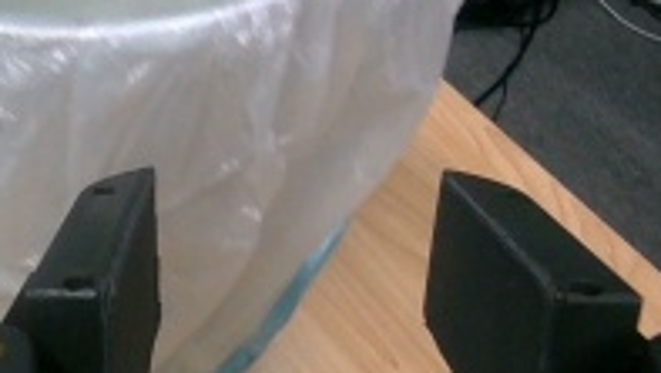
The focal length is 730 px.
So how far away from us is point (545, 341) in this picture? 7.6 centimetres
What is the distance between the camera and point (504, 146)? 51.1 centimetres
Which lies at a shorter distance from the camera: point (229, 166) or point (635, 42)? Point (229, 166)
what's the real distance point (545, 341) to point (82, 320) 4.6 centimetres
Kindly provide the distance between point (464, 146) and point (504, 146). 3.0 centimetres
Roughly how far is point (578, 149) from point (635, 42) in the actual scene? 48.8 centimetres
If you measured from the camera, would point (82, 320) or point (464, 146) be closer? Point (82, 320)
